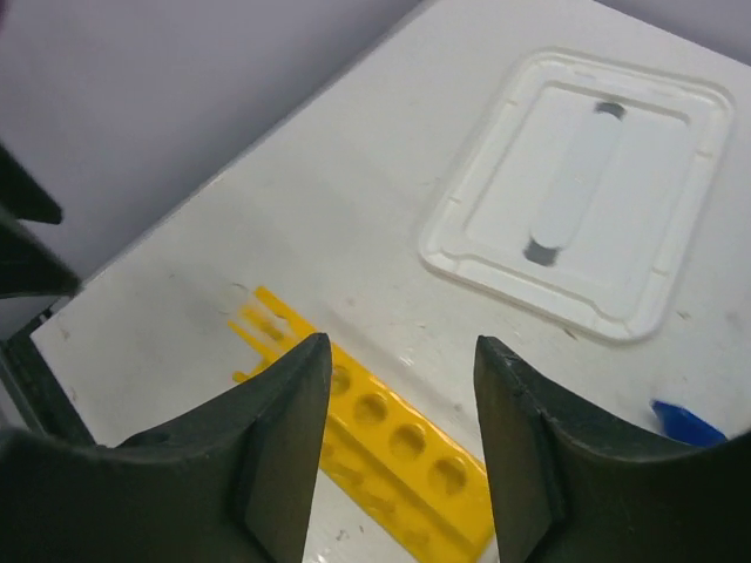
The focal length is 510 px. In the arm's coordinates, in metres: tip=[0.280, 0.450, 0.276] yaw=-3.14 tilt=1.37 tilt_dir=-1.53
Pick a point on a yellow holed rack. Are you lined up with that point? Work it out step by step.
Yellow holed rack: at (403, 469)
Spot straight below the gripper: (451, 451)
Offset right in the picture: about -0.030 m
Offset up in the picture: about -0.010 m
Picture right, in the arm's axes = (cos(yaw), sin(yaw)) = (cos(-3.14), sin(-3.14)) = (-1.000, -0.002)
Picture up, in the arm's axes = (-sin(yaw), cos(yaw)) = (0.002, -1.000)
Move = offset right * picture right + offset up * picture up = -0.030 * (-1.000, -0.002) + (-0.010) * (0.002, -1.000) = (0.030, 0.010) m
Target = tip + move = (0.280, 0.450) + (0.030, 0.010) = (0.310, 0.460) m
Length of the move = sqrt(0.030^2 + 0.010^2) = 0.032 m
Lined up (within 0.02 m)? 0.032 >= 0.02, so no
